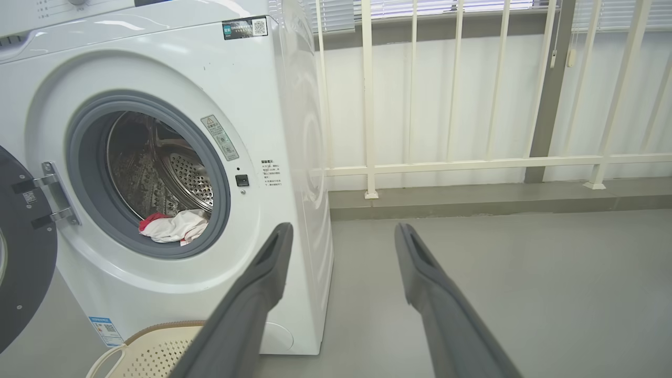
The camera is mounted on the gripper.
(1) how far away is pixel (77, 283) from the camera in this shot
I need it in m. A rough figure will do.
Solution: 0.54 m, roughly.
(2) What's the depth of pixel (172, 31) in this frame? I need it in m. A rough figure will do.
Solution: 0.35 m or so.
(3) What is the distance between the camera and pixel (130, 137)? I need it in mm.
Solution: Estimated at 597 mm.
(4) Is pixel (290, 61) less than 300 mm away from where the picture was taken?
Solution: nope
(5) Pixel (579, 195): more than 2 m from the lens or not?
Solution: nope
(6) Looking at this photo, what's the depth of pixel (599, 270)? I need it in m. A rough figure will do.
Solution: That's 0.71 m.
